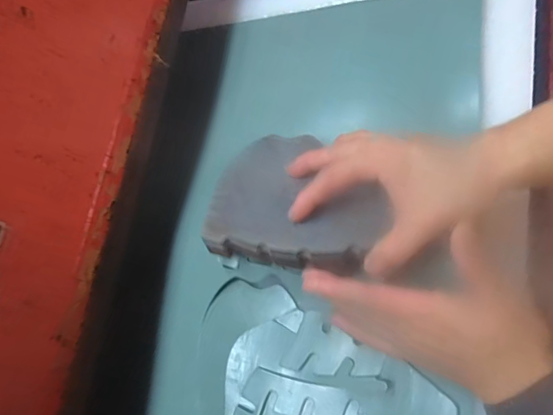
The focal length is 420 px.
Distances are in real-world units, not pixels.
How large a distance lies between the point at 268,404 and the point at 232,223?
0.14 m

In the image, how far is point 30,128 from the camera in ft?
0.94

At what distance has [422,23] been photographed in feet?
1.28

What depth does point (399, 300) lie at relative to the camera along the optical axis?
0.798 ft

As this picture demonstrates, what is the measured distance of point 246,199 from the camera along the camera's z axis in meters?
0.32

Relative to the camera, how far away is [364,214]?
11.11 inches

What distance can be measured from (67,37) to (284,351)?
29.0 centimetres

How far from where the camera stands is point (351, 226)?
278 mm

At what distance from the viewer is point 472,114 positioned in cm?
37.3

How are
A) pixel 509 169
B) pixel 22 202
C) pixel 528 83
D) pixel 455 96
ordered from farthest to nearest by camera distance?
1. pixel 455 96
2. pixel 528 83
3. pixel 22 202
4. pixel 509 169

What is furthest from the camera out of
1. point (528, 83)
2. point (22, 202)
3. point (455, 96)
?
point (455, 96)

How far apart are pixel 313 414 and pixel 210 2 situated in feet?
1.49

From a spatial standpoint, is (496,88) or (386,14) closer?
(496,88)

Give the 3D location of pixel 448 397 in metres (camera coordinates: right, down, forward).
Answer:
(0.114, 0.126, 0.277)

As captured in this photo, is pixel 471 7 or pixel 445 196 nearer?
pixel 445 196

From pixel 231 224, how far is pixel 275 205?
3.5cm

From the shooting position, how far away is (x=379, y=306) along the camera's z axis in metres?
0.25

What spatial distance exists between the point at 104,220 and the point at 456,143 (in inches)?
10.42

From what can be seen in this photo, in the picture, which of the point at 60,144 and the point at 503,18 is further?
the point at 503,18

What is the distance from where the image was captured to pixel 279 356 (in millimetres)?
326

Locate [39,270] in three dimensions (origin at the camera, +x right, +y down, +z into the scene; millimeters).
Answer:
(-167, 45, 295)

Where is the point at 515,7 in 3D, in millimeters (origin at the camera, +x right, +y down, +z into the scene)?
(200, -168, 349)

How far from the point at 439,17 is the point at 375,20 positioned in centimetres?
6.0
